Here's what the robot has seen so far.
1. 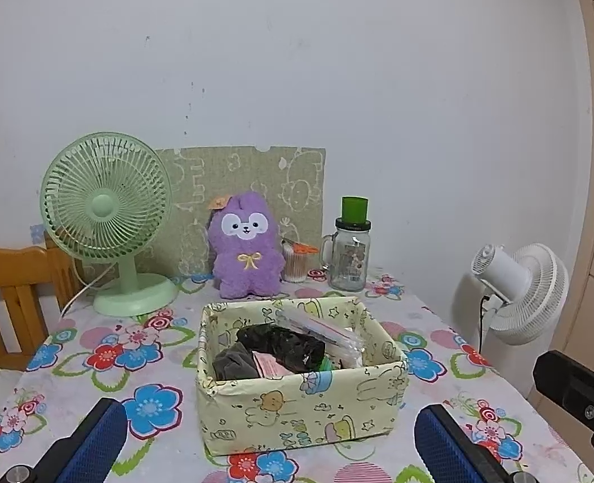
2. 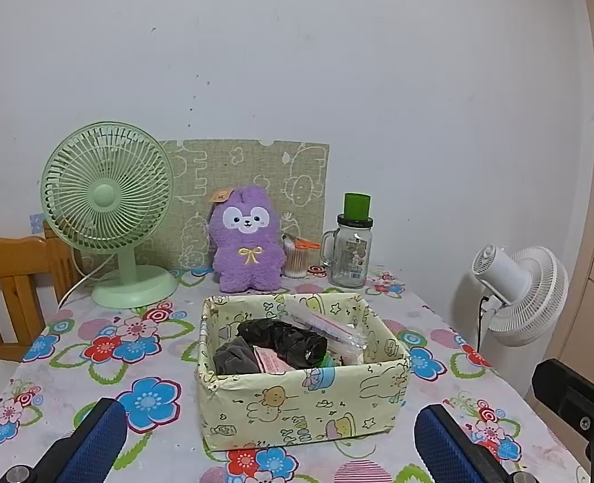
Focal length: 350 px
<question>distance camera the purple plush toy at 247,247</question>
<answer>644 millimeters</answer>
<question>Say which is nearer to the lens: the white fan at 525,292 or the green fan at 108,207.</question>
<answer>The green fan</answer>
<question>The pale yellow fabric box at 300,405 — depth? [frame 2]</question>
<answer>278 millimeters</answer>
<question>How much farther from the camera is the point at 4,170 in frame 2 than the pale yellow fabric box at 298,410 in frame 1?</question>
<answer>291 millimeters</answer>
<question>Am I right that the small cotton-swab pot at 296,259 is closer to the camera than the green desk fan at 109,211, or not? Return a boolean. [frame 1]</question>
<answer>False</answer>
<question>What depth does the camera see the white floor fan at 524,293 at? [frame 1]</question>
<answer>756 millimeters</answer>
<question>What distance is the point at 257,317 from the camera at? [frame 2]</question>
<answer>408 millimeters</answer>
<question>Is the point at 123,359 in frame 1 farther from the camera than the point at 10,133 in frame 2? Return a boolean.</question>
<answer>False</answer>
